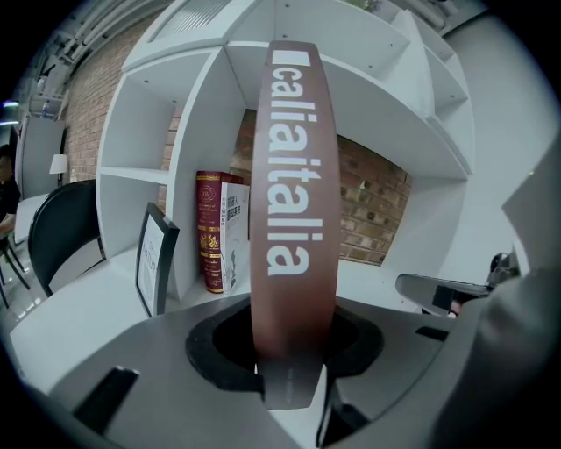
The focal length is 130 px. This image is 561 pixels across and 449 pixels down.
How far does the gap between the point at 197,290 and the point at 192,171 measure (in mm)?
271

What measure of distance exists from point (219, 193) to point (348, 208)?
475mm

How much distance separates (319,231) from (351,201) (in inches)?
20.94

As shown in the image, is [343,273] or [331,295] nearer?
[331,295]

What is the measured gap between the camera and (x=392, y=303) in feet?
1.214

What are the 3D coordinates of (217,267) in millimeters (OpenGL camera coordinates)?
(-139, -90, -266)

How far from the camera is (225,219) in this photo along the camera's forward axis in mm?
235

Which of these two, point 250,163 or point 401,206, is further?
point 401,206

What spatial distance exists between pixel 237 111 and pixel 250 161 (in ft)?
0.594

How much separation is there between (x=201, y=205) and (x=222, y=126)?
18.6cm

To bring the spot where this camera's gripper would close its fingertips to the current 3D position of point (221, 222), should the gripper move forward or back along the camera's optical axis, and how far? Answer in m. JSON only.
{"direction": "forward", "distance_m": 0.119}

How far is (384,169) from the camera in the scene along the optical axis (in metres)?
0.460

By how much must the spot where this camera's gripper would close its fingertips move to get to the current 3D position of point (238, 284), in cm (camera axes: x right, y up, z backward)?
(-12.7, -11.0, -23.2)

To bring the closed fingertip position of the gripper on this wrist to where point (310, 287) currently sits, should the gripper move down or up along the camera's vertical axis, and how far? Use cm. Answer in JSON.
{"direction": "up", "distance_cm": 2.9}

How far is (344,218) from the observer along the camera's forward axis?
516mm

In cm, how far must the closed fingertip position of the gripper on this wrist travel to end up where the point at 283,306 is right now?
6.4

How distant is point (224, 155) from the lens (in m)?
0.310

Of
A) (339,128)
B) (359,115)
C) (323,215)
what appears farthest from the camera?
(339,128)

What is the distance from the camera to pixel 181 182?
0.595 ft

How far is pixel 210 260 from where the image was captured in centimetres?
26.0

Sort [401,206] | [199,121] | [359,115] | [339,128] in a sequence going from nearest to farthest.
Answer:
[199,121] < [359,115] < [339,128] < [401,206]

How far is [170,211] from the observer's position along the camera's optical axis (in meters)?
0.176

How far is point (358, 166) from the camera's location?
1.497 feet

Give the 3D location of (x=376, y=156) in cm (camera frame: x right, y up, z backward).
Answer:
(39.4, 28.9, -44.5)

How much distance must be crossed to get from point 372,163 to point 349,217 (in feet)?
0.805

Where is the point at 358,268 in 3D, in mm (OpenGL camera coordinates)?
(324, -180, -496)
